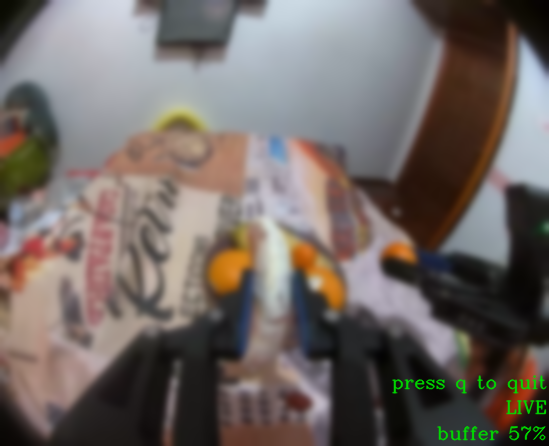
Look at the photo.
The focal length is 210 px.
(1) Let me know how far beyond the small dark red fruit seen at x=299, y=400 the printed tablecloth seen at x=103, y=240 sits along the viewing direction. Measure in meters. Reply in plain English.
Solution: The gap is 0.083m.
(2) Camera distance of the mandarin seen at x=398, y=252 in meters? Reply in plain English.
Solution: Close to 0.159m.
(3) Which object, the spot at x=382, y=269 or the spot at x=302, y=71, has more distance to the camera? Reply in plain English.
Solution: The farther one is the spot at x=302, y=71.
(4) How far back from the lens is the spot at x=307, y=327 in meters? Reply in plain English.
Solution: I'd estimate 0.073m.
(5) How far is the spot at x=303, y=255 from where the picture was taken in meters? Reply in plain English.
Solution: Around 0.247m.
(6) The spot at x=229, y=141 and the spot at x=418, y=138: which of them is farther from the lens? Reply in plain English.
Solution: The spot at x=418, y=138 is further.
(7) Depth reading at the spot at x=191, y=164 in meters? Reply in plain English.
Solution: Somewhere near 0.430m.
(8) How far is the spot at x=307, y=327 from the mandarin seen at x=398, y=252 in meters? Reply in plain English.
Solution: Close to 0.128m.
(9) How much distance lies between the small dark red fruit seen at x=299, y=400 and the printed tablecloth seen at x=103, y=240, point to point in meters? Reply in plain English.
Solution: It comes to 0.318m.
